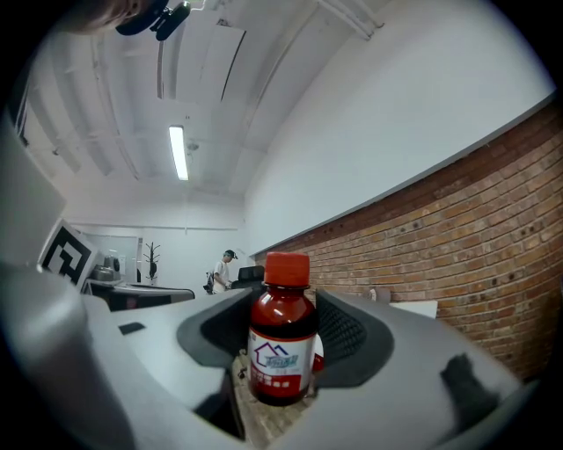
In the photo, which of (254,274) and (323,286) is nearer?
(323,286)

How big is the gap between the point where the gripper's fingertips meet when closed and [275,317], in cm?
2.8

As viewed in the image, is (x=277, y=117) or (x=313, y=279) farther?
(x=277, y=117)

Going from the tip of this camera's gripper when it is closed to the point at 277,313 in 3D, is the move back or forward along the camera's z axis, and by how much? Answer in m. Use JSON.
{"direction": "back", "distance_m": 0.024}

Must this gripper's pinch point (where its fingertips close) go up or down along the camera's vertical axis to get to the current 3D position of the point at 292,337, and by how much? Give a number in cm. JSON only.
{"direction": "down", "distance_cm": 2.6}

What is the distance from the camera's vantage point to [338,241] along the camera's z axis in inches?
43.24

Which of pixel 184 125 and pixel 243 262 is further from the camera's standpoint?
pixel 243 262

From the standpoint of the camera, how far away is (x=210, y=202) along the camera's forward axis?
3235mm

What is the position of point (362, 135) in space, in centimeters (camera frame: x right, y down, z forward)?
(52.9, -60.7, 72.1)

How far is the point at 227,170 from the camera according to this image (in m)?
2.653

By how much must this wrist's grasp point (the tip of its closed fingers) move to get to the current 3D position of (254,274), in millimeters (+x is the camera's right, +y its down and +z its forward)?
(-371, 572, 1487)

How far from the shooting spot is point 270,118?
1663 mm

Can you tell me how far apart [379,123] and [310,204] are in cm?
84.4

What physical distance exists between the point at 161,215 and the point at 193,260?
136.6 cm

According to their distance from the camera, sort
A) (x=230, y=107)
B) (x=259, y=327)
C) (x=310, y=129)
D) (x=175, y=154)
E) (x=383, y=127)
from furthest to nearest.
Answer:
(x=175, y=154)
(x=230, y=107)
(x=310, y=129)
(x=383, y=127)
(x=259, y=327)

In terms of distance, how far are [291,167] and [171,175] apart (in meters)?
2.962

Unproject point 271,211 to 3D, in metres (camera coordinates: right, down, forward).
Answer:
(-0.201, -0.210, 1.995)

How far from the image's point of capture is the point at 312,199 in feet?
3.918

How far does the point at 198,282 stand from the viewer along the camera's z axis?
2560 mm

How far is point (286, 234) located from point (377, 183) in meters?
1.120

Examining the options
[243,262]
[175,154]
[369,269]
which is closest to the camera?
[369,269]

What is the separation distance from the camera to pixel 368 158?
71.3 cm

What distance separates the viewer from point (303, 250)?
153.1cm

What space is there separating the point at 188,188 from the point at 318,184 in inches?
135.40

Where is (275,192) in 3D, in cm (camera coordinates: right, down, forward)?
(-12.7, -46.5, 187.0)

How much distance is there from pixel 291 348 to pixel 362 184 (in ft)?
3.022

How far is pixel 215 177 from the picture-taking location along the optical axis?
9.138ft
